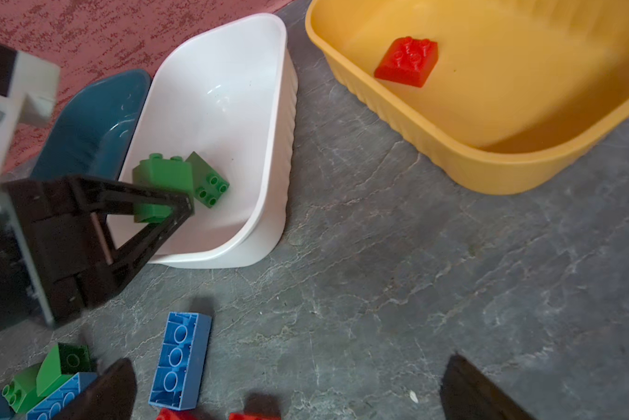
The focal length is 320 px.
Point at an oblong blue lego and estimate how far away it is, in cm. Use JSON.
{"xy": [182, 353], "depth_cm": 25.0}
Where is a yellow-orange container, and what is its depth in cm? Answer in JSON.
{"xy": [567, 18], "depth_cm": 23.9}
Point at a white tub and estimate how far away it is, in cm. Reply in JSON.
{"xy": [220, 108], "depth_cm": 38.5}
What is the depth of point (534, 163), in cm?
16.3
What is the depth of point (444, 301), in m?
0.211
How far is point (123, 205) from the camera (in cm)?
20.1
